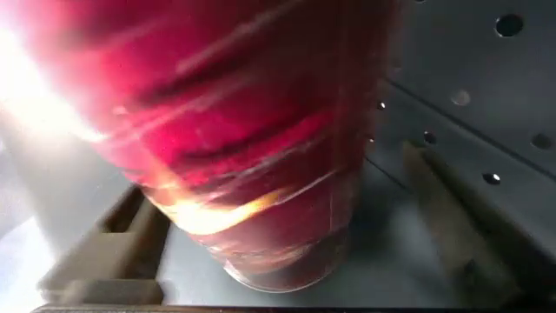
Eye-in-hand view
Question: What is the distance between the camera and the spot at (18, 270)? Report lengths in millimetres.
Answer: 152 millimetres

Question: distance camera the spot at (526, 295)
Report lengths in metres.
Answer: 0.062 metres

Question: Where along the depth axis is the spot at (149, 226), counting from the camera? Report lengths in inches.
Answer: 3.3 inches

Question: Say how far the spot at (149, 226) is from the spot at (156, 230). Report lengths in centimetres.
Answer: 0.6 centimetres

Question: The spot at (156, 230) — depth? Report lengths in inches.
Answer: 3.5 inches

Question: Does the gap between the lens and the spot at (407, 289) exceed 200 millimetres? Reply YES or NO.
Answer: NO

